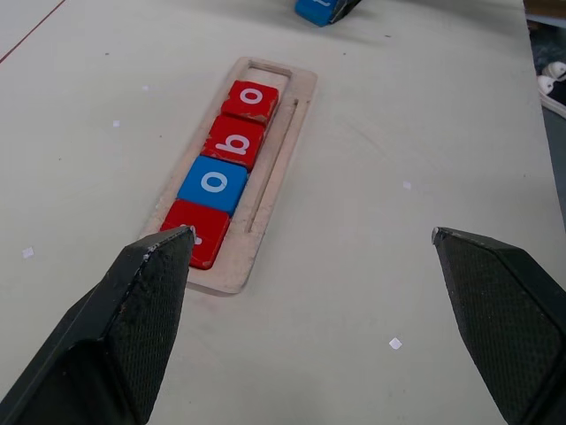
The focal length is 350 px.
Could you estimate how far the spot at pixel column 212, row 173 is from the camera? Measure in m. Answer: 0.194 metres.
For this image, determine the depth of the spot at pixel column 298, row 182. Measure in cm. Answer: 19.5 centimetres.
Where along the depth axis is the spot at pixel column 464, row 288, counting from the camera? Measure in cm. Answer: 8.4 centimetres.
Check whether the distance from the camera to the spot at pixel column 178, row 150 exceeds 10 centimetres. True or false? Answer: True.
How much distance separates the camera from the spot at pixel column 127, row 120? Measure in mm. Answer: 211 millimetres.
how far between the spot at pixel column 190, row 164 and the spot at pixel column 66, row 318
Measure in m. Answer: 0.148 metres.
